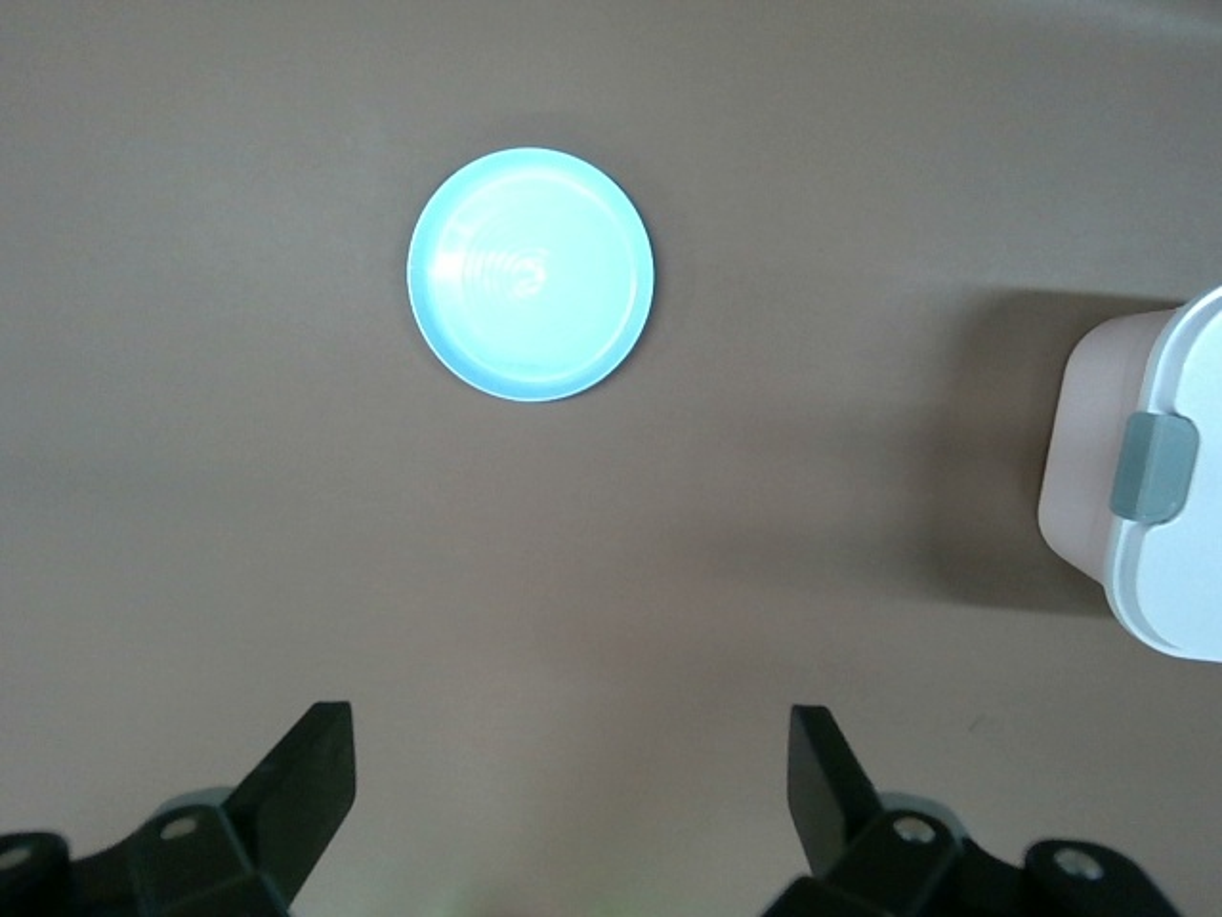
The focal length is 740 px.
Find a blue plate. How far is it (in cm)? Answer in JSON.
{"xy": [527, 256], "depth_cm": 56.2}
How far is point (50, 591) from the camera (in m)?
0.622
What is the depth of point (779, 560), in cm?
61.0
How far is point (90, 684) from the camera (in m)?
0.638
